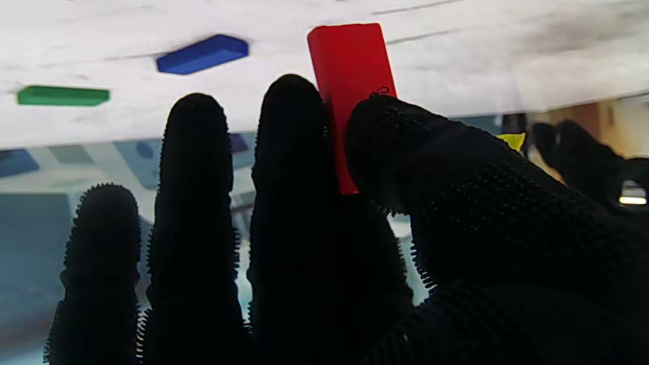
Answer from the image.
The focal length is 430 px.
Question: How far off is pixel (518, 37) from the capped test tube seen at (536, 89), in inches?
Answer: Capped test tube not visible

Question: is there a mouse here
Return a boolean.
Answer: False

